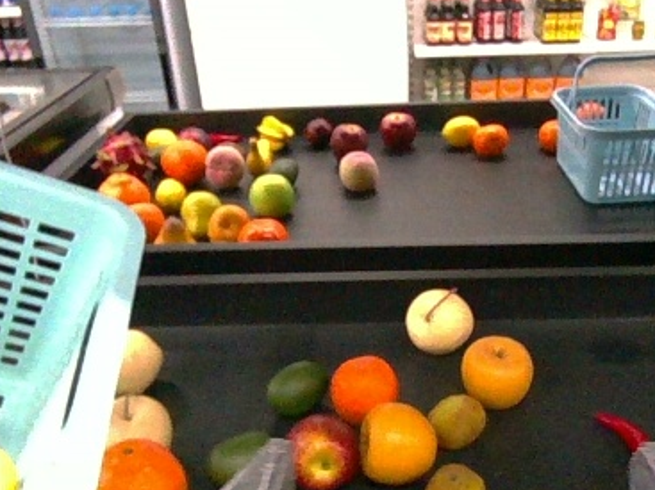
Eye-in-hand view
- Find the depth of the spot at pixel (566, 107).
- Roughly 138.8 centimeters.
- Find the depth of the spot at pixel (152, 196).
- Roughly 146.2 centimeters.
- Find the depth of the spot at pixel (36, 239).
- Roughly 57.2 centimeters.
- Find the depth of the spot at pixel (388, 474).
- Roughly 71.5 centimeters.
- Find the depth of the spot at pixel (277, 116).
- Roughly 177.4 centimeters.
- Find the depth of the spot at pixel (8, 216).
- Roughly 57.0 centimeters.
